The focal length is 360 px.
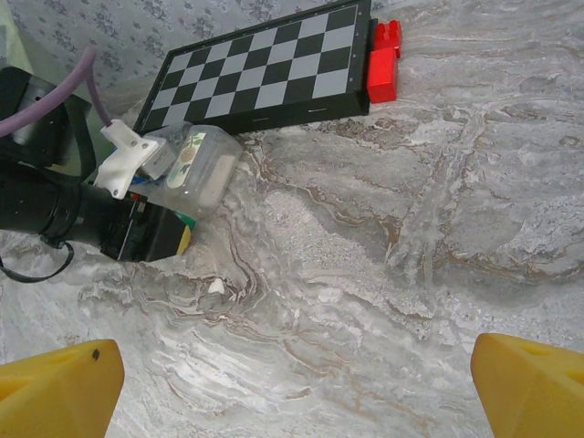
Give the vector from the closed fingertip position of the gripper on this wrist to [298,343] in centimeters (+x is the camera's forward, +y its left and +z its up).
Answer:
(24.0, -0.4, -8.1)

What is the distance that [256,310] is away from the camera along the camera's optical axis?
36.7 centimetres

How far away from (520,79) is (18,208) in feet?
1.585

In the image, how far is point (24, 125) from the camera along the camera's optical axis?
0.251 m

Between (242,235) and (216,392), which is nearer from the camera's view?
(216,392)

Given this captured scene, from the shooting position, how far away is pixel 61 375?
0.072 meters

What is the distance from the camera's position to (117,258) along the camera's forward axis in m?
0.336

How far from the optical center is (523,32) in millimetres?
397

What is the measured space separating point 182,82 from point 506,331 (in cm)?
53.3

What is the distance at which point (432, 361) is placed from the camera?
28.4 cm

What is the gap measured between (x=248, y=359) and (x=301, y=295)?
8.0 cm

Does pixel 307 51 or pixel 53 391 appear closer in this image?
pixel 53 391

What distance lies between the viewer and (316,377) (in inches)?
12.33

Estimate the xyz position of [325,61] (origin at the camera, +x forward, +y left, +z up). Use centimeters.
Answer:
(44.3, -4.0, 19.7)

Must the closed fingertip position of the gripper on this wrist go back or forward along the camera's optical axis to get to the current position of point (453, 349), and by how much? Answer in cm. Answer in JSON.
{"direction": "forward", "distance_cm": 18.9}

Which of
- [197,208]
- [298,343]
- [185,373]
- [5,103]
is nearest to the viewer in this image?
[5,103]

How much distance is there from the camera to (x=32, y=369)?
74mm

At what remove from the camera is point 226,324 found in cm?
37.3

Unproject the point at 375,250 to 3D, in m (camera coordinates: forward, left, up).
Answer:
(0.346, -0.080, -0.030)

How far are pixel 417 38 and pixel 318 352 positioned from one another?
0.403 m

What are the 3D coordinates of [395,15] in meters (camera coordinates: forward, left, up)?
(0.495, -0.143, 0.285)

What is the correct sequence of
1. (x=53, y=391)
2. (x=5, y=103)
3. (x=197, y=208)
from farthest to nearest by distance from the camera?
(x=197, y=208) → (x=5, y=103) → (x=53, y=391)

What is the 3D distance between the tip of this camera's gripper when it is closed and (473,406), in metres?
0.236

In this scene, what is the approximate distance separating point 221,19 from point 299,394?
58.7 cm

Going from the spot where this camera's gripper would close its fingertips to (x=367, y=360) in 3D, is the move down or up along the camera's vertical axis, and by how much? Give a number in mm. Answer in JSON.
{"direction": "down", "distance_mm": 85}

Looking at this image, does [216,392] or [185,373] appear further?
[185,373]

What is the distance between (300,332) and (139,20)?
61.0 cm
